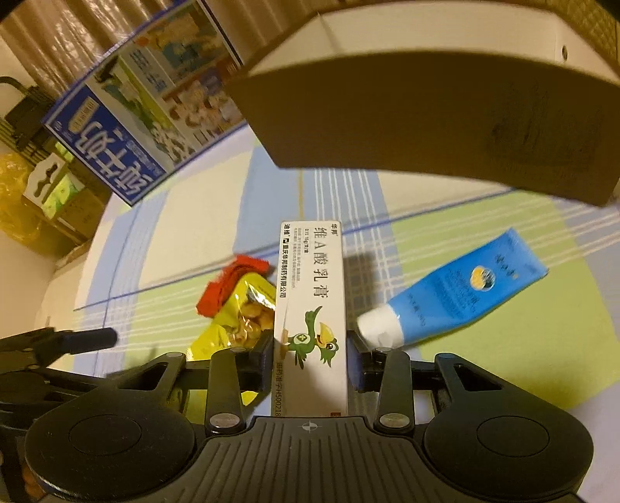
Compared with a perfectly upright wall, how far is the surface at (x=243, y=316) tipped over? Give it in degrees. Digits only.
79
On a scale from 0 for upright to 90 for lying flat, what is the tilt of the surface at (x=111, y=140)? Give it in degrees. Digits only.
2
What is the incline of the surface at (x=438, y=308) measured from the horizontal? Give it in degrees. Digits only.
25
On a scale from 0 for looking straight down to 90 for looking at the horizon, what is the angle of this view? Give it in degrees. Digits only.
38
